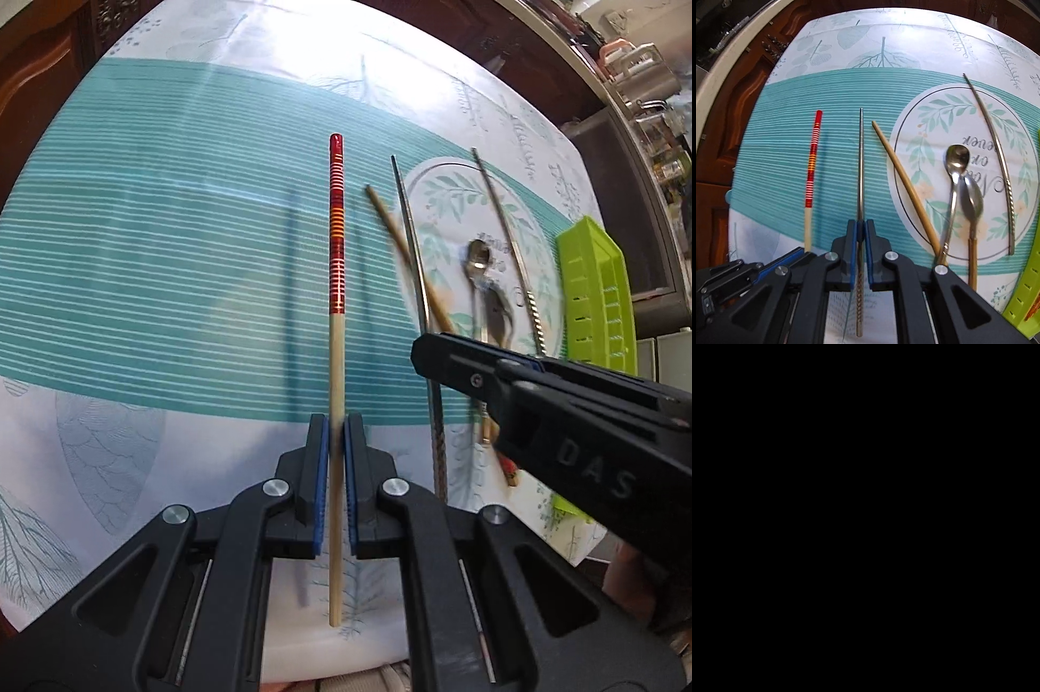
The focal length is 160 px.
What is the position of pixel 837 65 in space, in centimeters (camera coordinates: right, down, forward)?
(-4.2, -15.9, 19.8)

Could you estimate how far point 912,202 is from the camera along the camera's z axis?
146mm

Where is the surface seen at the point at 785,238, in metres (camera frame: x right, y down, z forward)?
(-0.100, 0.080, 0.166)

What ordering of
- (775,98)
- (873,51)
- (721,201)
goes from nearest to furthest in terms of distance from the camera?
(873,51), (775,98), (721,201)

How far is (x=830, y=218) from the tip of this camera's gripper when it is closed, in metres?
0.047

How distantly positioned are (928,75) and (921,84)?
0.020 metres

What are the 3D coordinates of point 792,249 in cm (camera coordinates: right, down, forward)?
(-9.0, 9.1, 16.2)

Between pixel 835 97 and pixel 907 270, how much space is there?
19.4 cm

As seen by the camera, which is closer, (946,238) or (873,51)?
(946,238)

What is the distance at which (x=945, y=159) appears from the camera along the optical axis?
0.464ft

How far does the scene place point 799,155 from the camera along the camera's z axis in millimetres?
180

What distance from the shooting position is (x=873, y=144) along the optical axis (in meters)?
0.164

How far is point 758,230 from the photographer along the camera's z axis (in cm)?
17.7

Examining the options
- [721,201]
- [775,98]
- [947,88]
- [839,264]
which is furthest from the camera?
[721,201]

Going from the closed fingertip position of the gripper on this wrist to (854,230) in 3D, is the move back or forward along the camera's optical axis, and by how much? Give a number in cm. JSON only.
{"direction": "back", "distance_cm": 2.4}

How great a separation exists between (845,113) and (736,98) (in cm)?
30.9

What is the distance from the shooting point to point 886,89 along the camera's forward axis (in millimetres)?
173

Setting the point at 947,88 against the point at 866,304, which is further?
the point at 947,88

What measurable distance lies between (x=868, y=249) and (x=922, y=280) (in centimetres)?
3.6

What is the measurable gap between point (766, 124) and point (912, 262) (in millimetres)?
253

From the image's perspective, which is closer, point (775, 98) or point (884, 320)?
point (884, 320)

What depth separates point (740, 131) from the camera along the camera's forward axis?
29.7cm

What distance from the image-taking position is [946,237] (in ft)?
0.428

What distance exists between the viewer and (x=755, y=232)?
0.582ft

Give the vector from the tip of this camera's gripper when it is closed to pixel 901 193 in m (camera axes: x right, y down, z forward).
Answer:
(0.037, -0.025, 0.023)

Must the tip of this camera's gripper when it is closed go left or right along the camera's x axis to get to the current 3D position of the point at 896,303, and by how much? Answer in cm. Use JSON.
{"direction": "right", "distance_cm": 1.9}

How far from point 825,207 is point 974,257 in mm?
165
